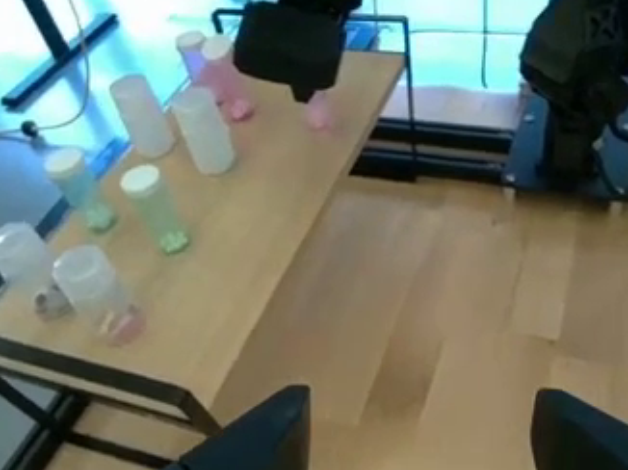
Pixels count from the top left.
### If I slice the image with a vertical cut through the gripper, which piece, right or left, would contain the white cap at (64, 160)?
left

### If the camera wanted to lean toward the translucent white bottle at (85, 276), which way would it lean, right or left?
left

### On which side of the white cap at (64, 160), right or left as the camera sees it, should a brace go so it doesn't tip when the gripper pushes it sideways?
left

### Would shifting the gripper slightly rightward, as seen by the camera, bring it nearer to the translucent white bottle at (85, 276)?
no

